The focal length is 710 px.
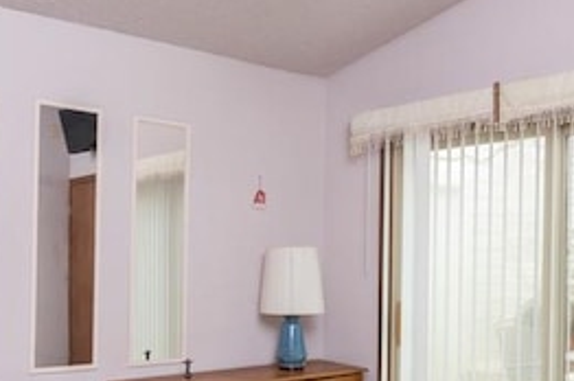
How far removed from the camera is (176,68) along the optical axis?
383 centimetres

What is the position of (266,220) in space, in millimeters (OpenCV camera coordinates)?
(-131, 184, 4167)

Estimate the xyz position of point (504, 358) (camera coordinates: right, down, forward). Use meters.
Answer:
(1.04, 0.82, 3.45)

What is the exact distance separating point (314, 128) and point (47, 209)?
1.83 m

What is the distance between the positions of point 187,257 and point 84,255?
23.5 inches

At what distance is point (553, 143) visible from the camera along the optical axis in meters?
3.39

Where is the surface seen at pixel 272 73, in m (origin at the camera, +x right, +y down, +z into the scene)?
(-0.10, -0.67, 4.28)

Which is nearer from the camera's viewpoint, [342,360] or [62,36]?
[62,36]

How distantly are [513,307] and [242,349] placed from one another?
4.87 ft

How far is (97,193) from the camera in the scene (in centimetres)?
345

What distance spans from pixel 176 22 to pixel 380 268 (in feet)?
5.65

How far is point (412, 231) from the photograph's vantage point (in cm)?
391

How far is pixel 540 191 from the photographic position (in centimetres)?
340

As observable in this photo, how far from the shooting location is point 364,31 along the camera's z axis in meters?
3.98

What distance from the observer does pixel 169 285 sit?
3.68 m

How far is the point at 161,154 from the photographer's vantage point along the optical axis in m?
3.72

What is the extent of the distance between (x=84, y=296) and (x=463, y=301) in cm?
190

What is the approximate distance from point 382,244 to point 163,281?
49.5 inches

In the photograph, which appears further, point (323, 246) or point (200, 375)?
point (323, 246)

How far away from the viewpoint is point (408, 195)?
393 cm
